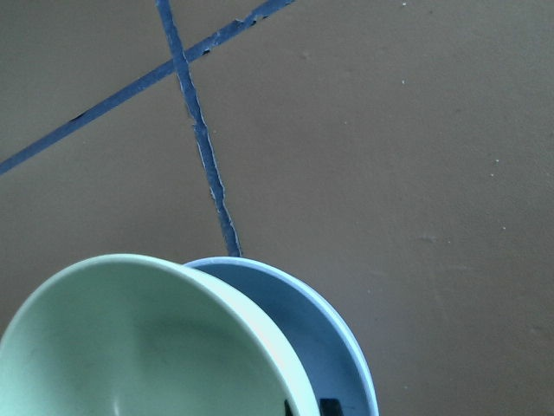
distance from camera to the point at x=524, y=34? Report lengths in cm. 19.7 centimetres
Is the camera closer to the point at x=202, y=377 than to the point at x=318, y=207? Yes
the camera and the point at x=317, y=369 more than 50 centimetres apart? No
Estimate the camera's range to the point at x=67, y=330. Report lengths in cm. 18.7 centimetres
